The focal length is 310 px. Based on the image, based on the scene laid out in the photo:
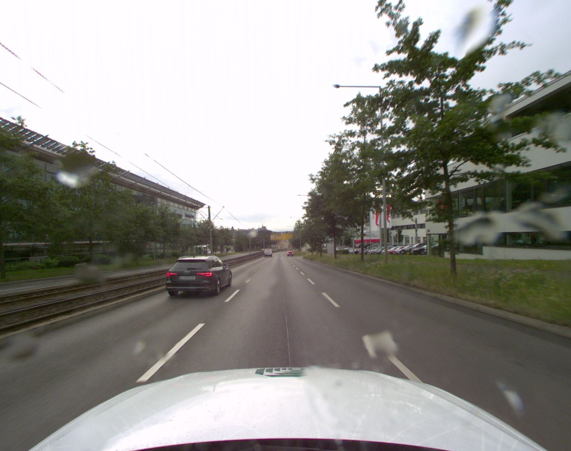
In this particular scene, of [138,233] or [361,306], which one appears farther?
[138,233]

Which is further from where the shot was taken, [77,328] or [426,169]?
[426,169]

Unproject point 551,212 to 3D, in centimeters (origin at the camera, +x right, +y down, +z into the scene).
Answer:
(1669, -72, 2013)

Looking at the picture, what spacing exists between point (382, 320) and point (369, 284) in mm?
7263

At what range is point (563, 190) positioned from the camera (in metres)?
36.4

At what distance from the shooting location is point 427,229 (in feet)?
119

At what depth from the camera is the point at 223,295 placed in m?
10.7

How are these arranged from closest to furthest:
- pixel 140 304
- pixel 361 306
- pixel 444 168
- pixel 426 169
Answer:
1. pixel 361 306
2. pixel 140 304
3. pixel 426 169
4. pixel 444 168

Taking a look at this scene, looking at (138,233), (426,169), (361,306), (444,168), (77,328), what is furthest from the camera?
(138,233)

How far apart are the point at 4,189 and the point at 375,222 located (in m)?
42.0

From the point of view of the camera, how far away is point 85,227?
32.1 m

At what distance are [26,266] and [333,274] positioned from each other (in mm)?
36905

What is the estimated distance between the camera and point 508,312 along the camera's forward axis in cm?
666

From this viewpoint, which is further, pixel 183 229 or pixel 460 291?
pixel 183 229

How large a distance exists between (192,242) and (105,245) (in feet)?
83.2

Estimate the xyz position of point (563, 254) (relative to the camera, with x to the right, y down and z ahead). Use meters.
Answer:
(16.80, 1.82, 19.17)

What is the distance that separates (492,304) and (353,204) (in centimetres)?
2055

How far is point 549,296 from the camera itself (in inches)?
277

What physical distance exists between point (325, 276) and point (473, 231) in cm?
1742

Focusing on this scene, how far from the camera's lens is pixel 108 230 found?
38.6 m

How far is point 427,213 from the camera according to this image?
12.4 metres

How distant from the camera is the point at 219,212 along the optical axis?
3822 cm

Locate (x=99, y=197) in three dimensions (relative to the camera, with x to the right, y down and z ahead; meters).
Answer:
(-20.98, -3.10, 34.48)
